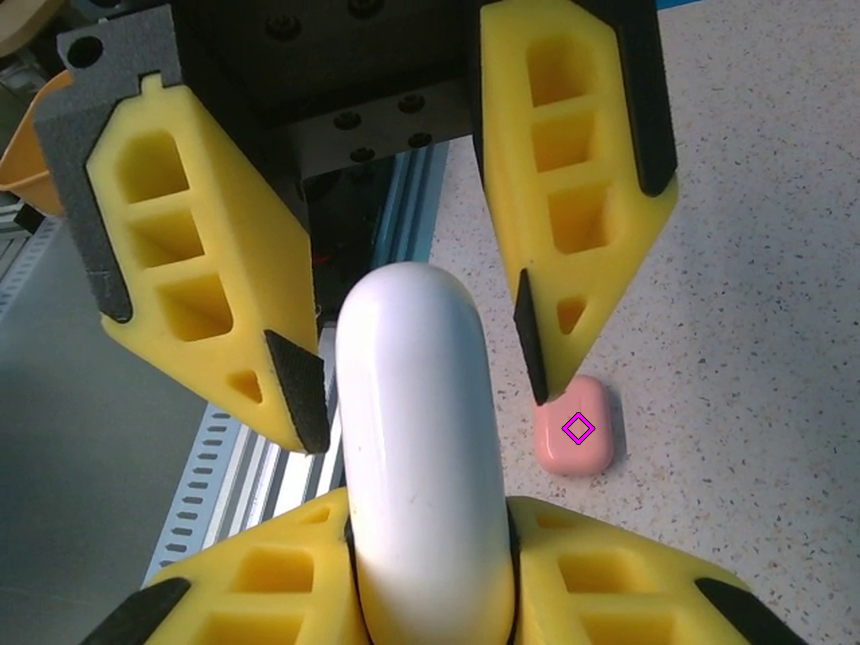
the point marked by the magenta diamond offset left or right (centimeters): right 8.1
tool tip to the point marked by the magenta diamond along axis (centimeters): 17.6
